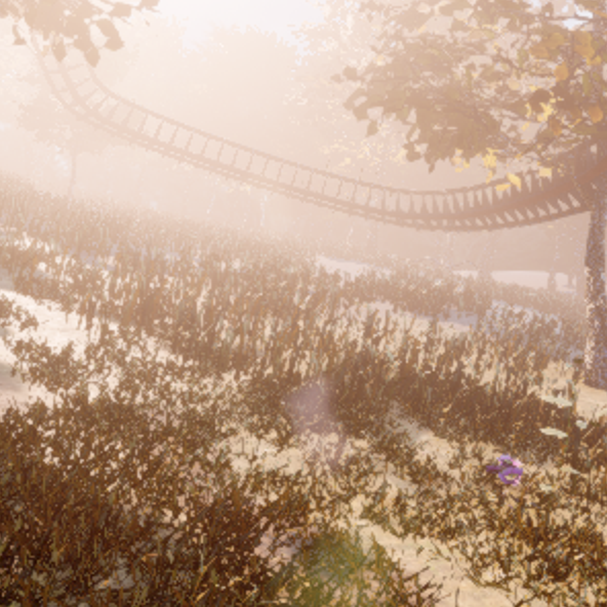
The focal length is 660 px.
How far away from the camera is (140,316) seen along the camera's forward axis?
15.3 meters

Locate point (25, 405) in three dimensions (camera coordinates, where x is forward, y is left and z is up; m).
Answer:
(8.77, 3.75, -1.36)

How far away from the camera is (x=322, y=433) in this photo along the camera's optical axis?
11719 millimetres

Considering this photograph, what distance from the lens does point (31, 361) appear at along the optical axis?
35.7 feet

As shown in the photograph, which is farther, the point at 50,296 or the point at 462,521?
the point at 50,296

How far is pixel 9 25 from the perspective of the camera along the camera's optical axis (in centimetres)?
5100

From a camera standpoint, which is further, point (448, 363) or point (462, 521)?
point (448, 363)

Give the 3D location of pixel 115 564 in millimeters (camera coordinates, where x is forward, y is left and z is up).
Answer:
(6009, 1728, -2397)

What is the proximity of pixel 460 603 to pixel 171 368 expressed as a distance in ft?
22.2

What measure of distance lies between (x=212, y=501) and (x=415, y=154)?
18025 mm

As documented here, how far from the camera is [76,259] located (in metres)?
20.6

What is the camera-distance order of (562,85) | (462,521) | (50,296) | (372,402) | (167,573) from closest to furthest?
(167,573)
(462,521)
(372,402)
(50,296)
(562,85)

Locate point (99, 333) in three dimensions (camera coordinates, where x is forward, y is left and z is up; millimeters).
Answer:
(14583, 4577, -662)

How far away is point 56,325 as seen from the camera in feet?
47.2

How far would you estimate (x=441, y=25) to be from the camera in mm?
52864

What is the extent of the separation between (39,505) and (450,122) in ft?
59.4

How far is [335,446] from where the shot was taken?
11.1 m

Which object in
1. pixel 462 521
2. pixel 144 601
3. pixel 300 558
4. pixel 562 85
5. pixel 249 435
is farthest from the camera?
pixel 562 85

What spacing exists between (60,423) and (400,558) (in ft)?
16.0

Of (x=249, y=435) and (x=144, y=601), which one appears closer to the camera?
(x=144, y=601)

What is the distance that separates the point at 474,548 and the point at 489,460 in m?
5.22

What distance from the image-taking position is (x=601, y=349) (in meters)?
22.0

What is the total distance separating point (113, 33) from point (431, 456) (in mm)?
10277
